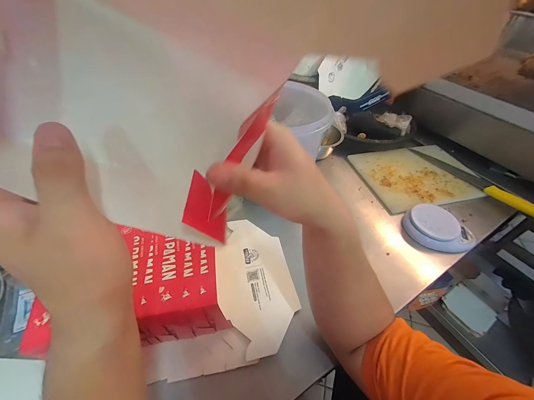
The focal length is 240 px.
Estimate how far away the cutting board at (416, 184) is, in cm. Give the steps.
Opposite edges: (347, 157), (485, 195)
Actual span ~ 42.8 cm
Span in pixels = sqrt((485 - 347)**2 + (195 - 157)**2) = 143 px
Depth = focal length * actual span / span in pixels = 240 * 42.8 / 143 = 71.8 cm
